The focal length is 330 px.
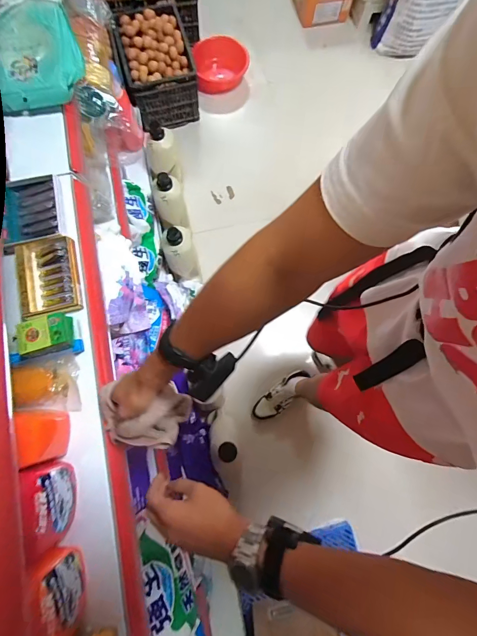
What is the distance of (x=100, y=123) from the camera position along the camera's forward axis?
36.25 inches

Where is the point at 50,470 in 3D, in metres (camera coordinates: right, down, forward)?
(-0.266, 0.216, 0.466)

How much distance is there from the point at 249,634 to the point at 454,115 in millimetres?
1309

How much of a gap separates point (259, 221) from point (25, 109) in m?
1.13

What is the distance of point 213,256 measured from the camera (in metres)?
1.64

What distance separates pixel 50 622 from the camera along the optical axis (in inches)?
15.20

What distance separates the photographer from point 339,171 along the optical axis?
8.70 inches

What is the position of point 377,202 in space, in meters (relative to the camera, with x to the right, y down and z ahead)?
(0.086, -0.071, 0.203)

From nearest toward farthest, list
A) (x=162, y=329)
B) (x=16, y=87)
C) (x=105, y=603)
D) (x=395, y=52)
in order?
(x=105, y=603) < (x=16, y=87) < (x=162, y=329) < (x=395, y=52)

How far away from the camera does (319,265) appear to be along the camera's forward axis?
0.907ft

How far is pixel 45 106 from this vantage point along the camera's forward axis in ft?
2.24

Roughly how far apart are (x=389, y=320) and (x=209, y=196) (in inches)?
51.93

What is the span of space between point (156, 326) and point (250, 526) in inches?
34.35

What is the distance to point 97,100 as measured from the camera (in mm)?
860

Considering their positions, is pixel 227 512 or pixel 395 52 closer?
pixel 227 512

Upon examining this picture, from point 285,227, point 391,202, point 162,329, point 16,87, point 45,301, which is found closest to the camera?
point 391,202

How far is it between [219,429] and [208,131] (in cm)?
157.1

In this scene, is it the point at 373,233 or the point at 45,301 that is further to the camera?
the point at 45,301

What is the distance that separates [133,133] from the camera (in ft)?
4.84

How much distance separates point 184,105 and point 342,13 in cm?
122.1

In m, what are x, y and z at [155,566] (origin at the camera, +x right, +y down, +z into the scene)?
(-0.163, 0.488, 0.645)

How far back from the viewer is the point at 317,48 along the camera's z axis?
78.92 inches

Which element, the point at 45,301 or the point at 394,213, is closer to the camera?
the point at 394,213
